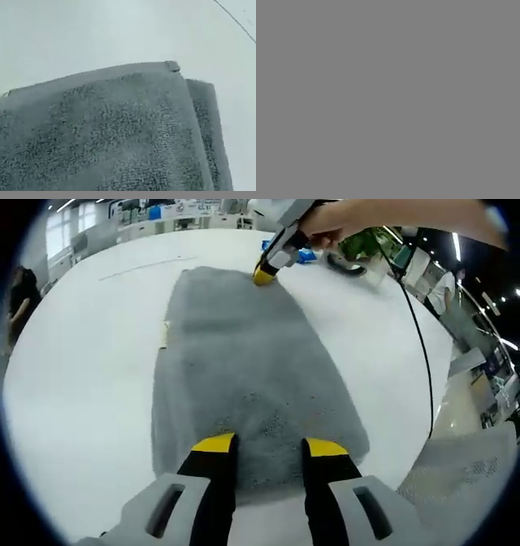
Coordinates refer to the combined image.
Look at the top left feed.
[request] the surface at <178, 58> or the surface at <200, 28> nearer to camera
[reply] The surface at <178, 58>.
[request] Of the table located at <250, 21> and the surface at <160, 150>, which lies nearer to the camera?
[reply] The surface at <160, 150>.
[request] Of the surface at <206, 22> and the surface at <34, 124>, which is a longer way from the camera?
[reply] The surface at <206, 22>.
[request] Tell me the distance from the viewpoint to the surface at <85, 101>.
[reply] 15.4 cm.
